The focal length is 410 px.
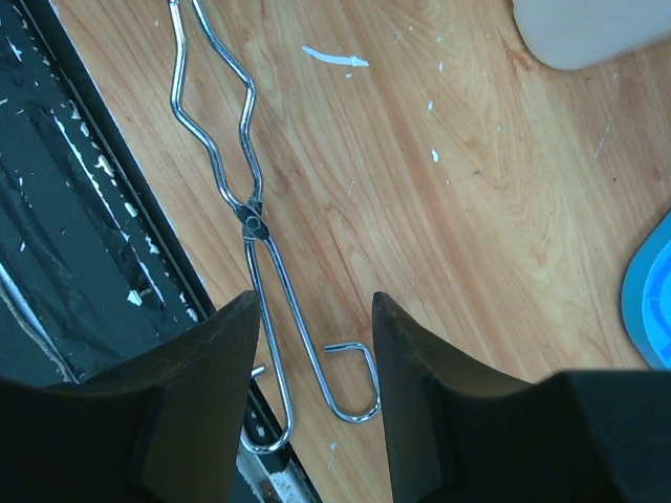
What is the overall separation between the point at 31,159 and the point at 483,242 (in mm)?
228

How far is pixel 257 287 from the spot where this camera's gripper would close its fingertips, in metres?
0.062

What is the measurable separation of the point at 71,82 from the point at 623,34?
244mm

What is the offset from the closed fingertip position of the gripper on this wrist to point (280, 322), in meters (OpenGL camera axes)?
(-0.020, -0.018, -0.059)

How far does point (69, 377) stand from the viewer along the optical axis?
190 mm

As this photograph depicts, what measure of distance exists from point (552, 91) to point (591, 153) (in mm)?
43

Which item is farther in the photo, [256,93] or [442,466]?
[256,93]

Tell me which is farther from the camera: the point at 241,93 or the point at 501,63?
the point at 501,63

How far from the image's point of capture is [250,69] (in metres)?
0.198

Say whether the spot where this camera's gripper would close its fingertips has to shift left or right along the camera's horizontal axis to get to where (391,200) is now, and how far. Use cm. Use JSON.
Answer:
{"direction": "right", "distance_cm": 3.7}

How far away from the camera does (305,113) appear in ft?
0.669

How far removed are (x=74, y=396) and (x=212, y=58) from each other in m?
0.189

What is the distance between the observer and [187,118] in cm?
19.4

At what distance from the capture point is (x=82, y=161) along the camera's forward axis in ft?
0.619

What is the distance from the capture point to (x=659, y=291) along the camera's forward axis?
0.778 ft

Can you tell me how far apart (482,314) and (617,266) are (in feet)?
0.295

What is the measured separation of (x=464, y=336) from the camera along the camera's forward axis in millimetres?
226

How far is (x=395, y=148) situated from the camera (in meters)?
0.213

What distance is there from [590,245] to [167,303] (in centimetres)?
23.6

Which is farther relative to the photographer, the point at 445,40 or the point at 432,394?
the point at 445,40

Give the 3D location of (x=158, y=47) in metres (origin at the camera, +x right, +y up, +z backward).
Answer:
(-0.082, 0.095, -0.190)

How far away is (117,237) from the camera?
0.638 feet

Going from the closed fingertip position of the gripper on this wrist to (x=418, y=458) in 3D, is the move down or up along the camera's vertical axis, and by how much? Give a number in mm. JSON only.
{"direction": "down", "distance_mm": 18}

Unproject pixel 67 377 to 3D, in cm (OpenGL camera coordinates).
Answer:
(-12.5, -6.1, -19.0)

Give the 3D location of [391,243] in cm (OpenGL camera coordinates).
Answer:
(3.1, 0.3, -21.6)

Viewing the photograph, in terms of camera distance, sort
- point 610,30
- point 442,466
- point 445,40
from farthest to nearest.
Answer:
point 445,40
point 610,30
point 442,466

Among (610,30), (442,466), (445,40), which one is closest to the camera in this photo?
(442,466)
